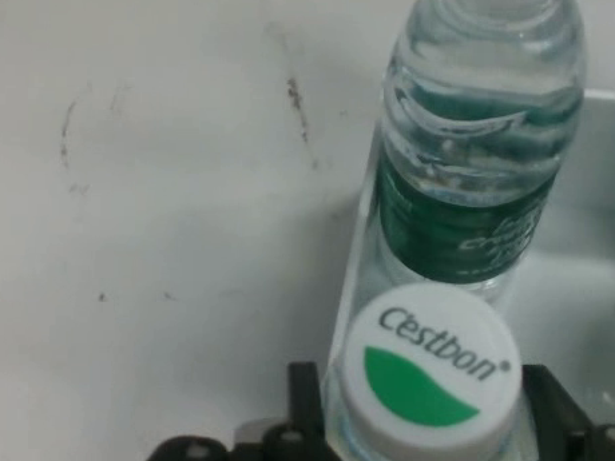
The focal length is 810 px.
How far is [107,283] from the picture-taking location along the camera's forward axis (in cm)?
36.1

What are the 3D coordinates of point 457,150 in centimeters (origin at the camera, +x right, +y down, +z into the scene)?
(4.4, -2.4, 24.2)

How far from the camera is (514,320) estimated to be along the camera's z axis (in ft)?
1.11

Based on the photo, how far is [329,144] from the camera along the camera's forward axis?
1.268ft

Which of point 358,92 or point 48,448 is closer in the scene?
point 48,448

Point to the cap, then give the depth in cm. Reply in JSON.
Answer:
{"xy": [428, 377], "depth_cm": 15.2}

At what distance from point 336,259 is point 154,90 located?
0.434 ft

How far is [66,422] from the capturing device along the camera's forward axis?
0.33 meters

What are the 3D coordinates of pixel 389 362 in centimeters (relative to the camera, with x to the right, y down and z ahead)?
(1.6, 2.5, 15.5)

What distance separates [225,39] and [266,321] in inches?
6.18

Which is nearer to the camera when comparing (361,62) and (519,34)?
(519,34)

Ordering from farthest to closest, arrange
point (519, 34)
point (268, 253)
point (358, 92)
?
point (358, 92), point (268, 253), point (519, 34)

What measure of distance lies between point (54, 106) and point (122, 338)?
0.437 feet

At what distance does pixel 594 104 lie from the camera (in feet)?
0.99

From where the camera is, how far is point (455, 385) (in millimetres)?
150

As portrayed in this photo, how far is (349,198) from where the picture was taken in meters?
0.37

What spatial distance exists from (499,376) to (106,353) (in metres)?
0.23

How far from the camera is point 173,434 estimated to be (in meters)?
0.33
